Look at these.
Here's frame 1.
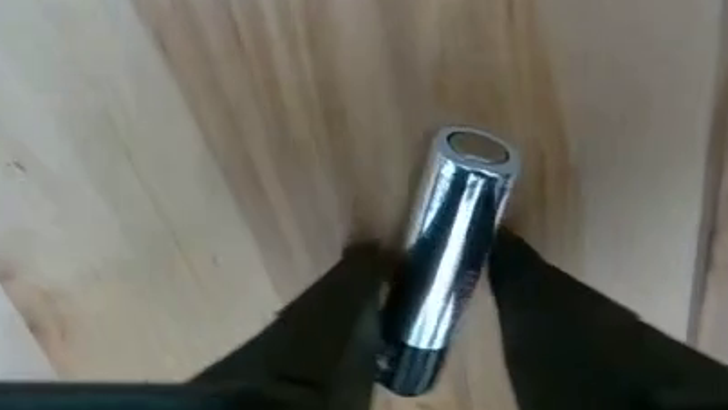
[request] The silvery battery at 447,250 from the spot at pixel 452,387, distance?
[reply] Around 0.034 m
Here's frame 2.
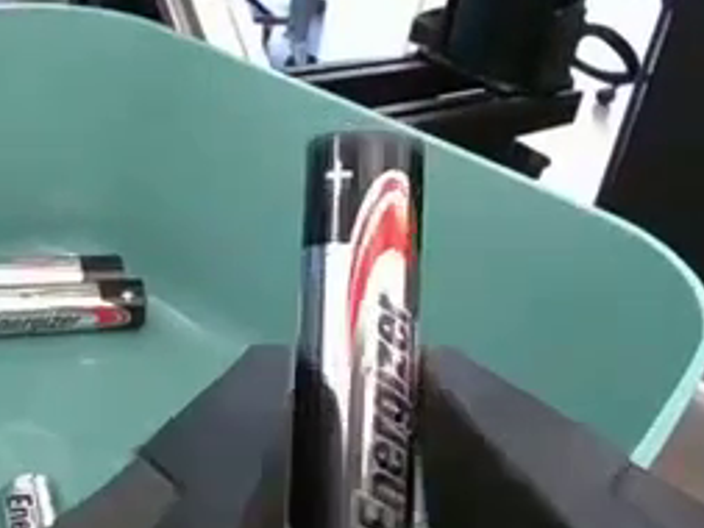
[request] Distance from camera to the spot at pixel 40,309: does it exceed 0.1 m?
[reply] Yes
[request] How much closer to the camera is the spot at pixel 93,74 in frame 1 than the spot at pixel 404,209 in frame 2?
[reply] 0.027 m
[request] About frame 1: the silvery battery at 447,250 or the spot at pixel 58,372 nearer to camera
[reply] The silvery battery at 447,250
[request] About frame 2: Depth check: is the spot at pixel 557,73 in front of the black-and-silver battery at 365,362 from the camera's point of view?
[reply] No
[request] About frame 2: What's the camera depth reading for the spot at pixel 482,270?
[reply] Around 0.215 m
